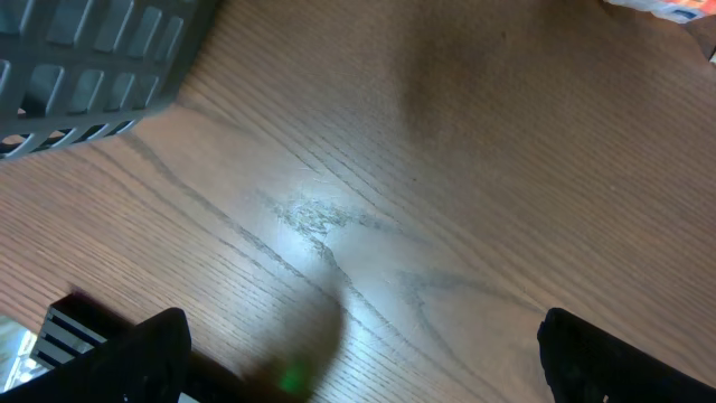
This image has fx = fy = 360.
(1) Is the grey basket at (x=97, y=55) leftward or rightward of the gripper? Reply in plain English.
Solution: Left for the grey basket.
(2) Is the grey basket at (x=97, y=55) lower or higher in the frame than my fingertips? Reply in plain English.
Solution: In the frame, the grey basket at (x=97, y=55) appears higher than the fingertips.
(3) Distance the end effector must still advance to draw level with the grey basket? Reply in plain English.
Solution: Around 9.9 cm forward.
